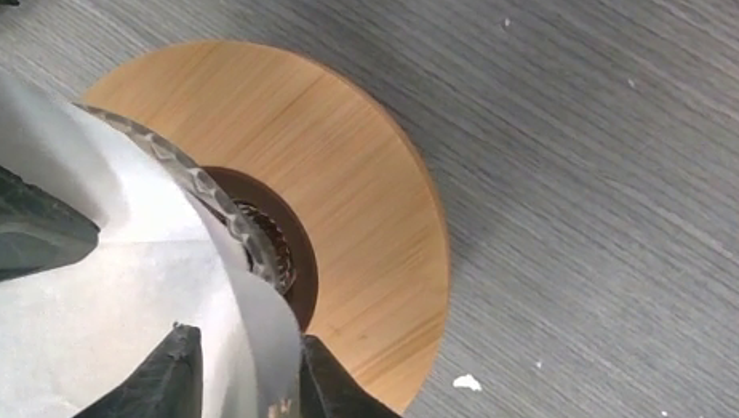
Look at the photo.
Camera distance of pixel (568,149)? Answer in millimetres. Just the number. 250
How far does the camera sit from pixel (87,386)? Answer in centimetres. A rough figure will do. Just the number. 14
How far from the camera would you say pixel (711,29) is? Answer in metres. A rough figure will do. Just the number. 0.24
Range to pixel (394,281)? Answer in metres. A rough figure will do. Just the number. 0.17
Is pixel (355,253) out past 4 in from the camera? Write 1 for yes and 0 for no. 1
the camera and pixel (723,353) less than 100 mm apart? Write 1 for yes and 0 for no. 0
